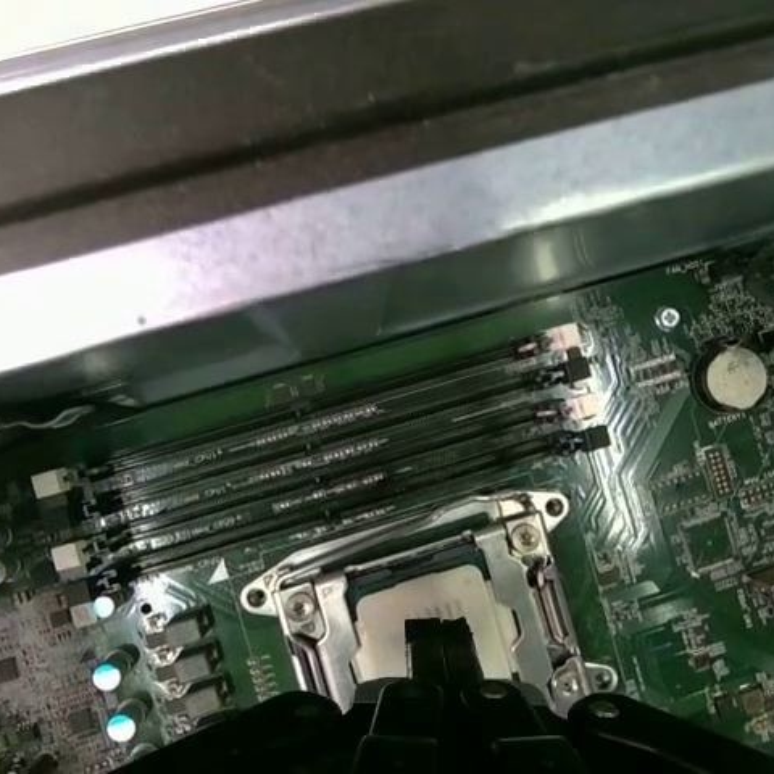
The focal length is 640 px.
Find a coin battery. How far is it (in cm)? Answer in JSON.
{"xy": [729, 376], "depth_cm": 19.8}
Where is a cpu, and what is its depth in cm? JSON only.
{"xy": [374, 623], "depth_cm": 18.6}
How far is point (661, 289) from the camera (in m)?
0.203
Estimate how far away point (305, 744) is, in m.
0.094
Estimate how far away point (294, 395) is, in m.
0.192
